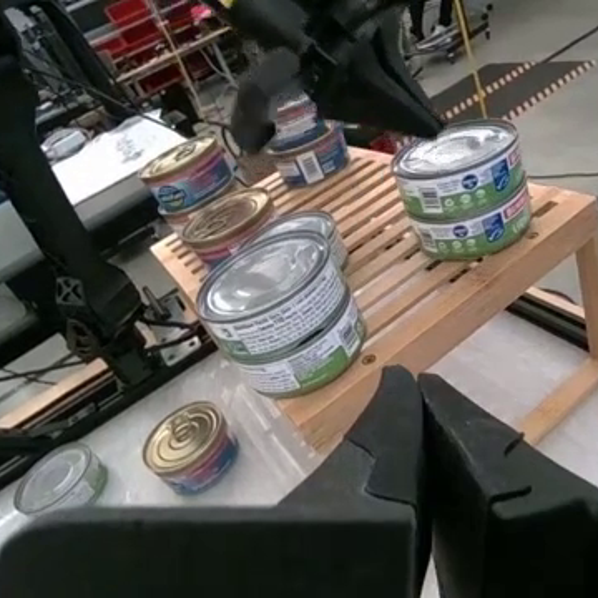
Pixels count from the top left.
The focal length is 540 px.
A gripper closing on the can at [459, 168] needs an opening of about 8.0 centimetres.
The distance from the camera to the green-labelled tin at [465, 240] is 35.6 centimetres.
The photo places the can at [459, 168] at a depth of 33.2 centimetres.
